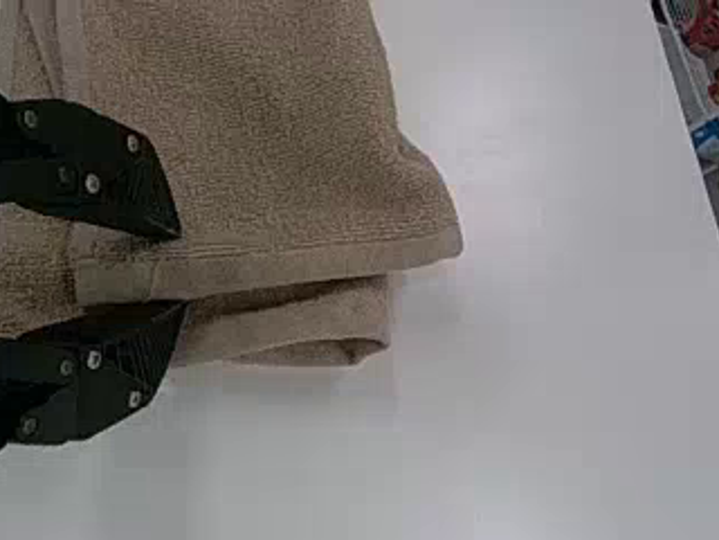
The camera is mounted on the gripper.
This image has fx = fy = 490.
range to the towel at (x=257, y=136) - 9 inches
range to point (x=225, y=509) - 7 inches
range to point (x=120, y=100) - 9 inches
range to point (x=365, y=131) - 9 inches
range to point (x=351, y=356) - 9 inches
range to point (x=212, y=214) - 9 inches
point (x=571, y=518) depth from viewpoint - 9 inches
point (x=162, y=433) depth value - 7 inches
